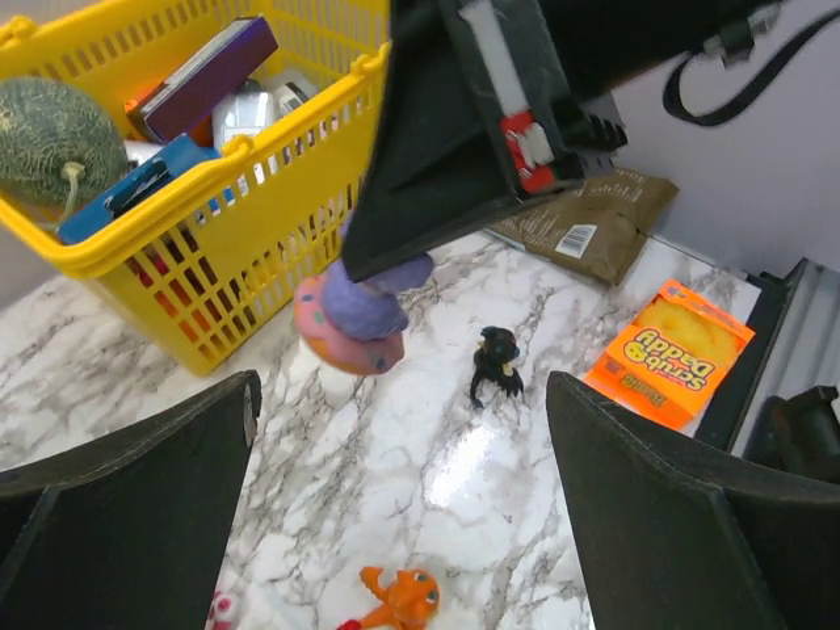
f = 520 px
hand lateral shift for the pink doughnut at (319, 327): 40 mm to the left
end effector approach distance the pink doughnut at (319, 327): 63 mm
